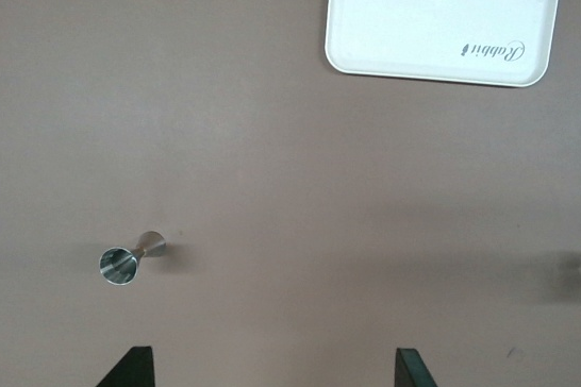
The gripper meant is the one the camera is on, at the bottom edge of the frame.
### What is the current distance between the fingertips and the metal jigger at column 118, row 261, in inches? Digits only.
16.7

